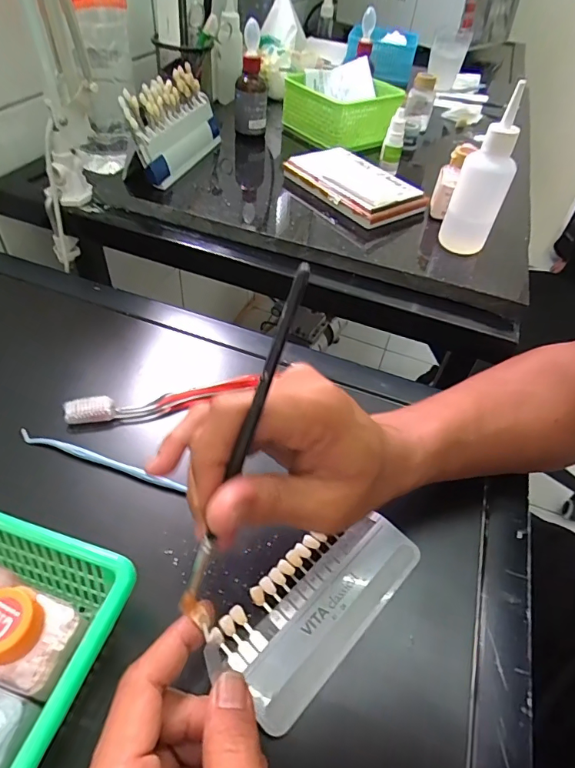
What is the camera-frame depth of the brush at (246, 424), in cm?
20.3
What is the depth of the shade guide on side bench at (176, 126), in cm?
53.3
